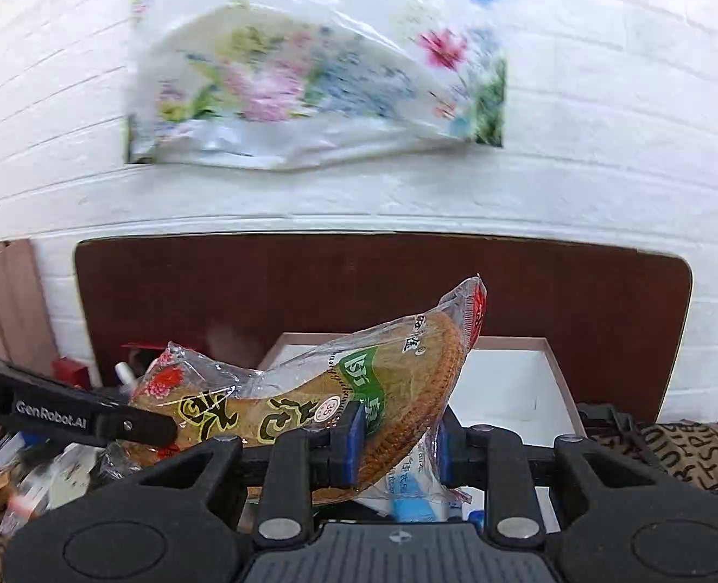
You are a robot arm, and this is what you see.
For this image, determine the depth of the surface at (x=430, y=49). about 332 mm
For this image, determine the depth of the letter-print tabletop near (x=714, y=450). about 329 mm
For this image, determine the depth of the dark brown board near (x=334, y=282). about 450 mm
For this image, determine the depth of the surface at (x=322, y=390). about 159 mm
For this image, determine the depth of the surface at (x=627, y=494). about 54 mm
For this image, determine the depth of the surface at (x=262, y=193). about 464 mm
